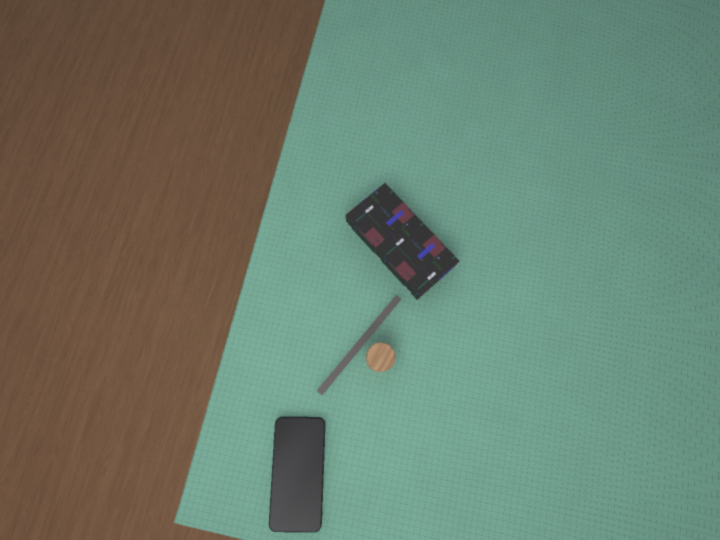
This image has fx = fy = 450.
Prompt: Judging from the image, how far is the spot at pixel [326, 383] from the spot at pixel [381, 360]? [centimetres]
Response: 8.8 centimeters.

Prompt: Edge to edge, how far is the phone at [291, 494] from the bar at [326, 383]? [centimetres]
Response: 2.9 centimeters.

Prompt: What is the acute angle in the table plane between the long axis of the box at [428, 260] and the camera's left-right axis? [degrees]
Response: 49 deg.

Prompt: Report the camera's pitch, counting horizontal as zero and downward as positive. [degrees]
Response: 76 deg.

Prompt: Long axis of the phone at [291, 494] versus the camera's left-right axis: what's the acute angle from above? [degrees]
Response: 89 deg.

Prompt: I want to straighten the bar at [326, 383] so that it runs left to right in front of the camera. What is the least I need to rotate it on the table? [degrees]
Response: 50 deg.

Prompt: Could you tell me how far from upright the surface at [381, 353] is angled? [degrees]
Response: 90 deg.

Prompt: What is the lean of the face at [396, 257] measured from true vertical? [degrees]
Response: 90 deg.

